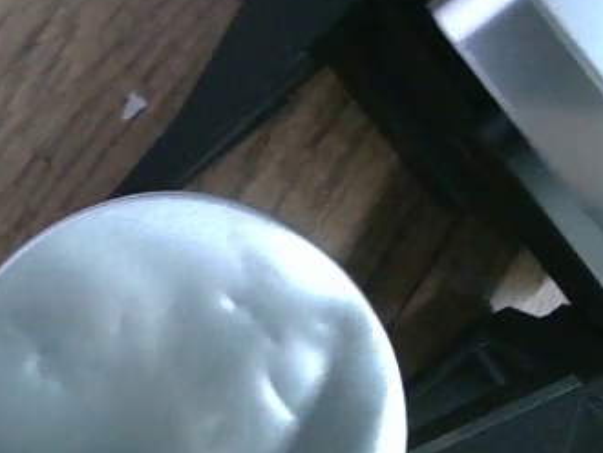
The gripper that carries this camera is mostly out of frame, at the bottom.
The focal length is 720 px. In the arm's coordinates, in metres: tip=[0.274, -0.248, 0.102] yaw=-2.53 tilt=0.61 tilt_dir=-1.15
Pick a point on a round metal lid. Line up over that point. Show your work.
Round metal lid: pixel (163, 419)
Spot straight below the gripper: (218, 412)
Gap right in the image ≈ -0.009 m
Gap up in the image ≈ -0.001 m
Image right, in the arm's axes = (cos(yaw), sin(yaw)) = (cos(-2.53), sin(-2.53)) = (-0.819, -0.574)
Image up, in the arm's axes = (-sin(yaw), cos(yaw)) = (0.574, -0.819)
Move = gap right × image right + gap up × image up = -0.009 × (-0.819, -0.574) + (-0.001) × (0.574, -0.819) = (0.007, 0.006) m
Goal = tip + move = (0.274, -0.248) + (0.007, 0.006) = (0.281, -0.242) m
Distance to move = √(0.007² + 0.006²) = 0.009 m
Lined up already (within 0.02 m)? 0.009 < 0.02, so yes
